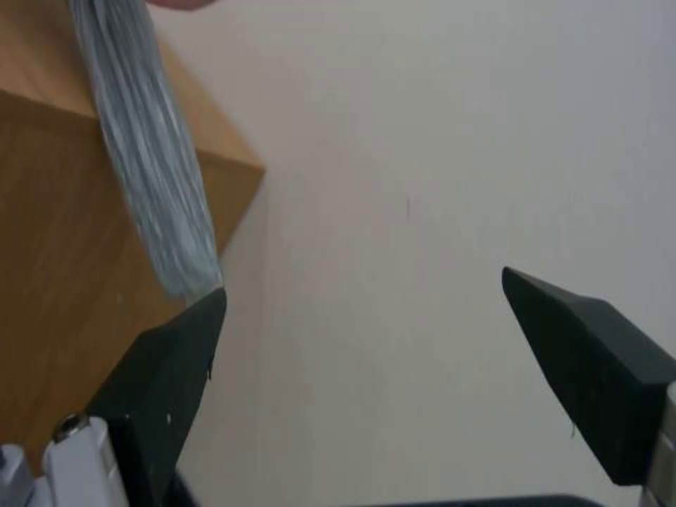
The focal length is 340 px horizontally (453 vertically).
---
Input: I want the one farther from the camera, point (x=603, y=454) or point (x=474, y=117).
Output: Point (x=474, y=117).
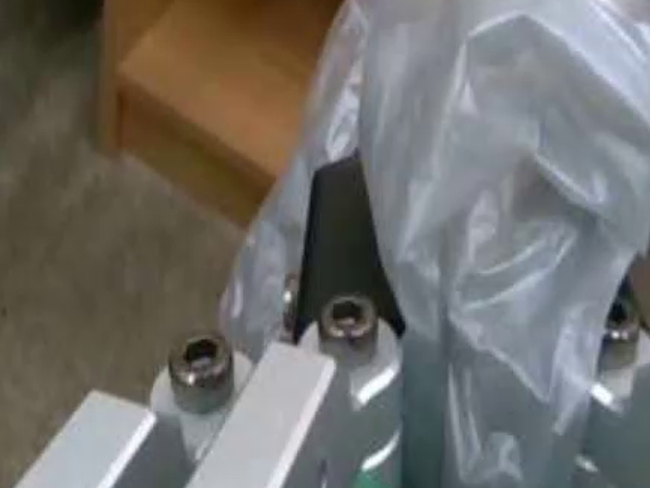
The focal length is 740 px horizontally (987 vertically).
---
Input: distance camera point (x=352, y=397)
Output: 95 millimetres.
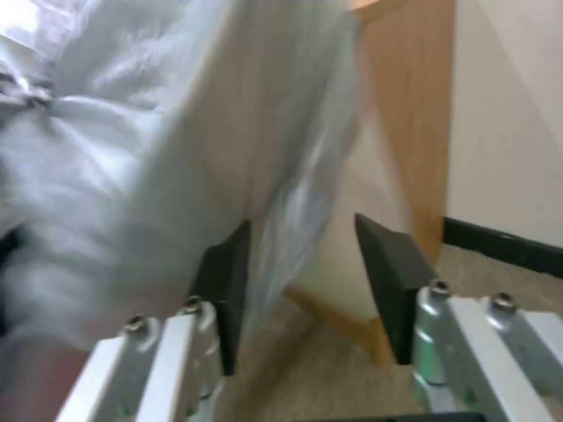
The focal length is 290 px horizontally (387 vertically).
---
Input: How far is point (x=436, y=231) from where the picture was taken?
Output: 634 millimetres.
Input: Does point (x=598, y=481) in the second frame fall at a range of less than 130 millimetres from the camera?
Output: Yes.
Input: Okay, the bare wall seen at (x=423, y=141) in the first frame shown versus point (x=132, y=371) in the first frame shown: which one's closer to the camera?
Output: Point (x=132, y=371) in the first frame shown.
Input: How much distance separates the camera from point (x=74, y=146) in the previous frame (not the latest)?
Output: 535 millimetres.
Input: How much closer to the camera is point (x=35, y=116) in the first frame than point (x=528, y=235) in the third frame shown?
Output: 362 millimetres.
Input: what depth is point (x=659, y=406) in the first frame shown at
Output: 70 millimetres.
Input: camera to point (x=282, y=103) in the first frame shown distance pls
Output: 465 millimetres.
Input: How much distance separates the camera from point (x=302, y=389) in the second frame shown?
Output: 87 millimetres.
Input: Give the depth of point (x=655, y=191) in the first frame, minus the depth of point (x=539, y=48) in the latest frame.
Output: -86 millimetres.
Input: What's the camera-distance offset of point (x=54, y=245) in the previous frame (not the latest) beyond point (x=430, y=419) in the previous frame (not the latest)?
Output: 397 millimetres.
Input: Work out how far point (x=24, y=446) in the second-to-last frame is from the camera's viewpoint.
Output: 439 millimetres.
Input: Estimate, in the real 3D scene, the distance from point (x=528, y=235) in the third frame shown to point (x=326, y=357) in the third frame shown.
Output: 443 millimetres.
